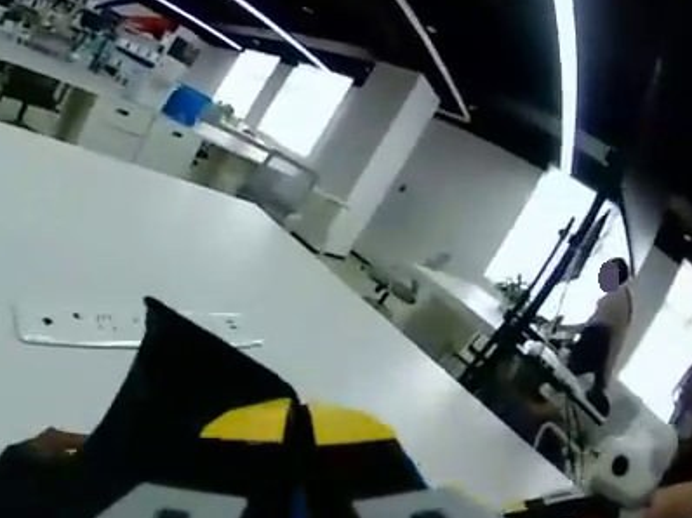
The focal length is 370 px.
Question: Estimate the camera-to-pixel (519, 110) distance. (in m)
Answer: 3.95

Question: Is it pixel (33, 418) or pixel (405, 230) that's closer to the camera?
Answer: pixel (33, 418)

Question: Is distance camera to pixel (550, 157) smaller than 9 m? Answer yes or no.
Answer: Yes.

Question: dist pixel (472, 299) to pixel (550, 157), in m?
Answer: 3.23

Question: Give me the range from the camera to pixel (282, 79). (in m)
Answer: 5.44

